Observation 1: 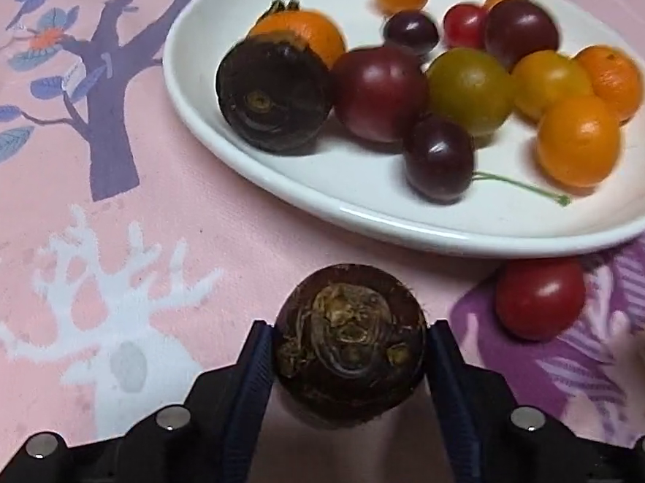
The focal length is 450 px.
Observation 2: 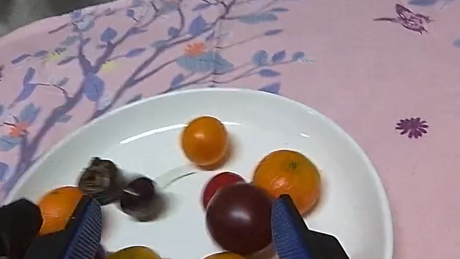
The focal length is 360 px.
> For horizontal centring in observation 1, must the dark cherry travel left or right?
left
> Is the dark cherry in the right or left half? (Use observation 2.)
left
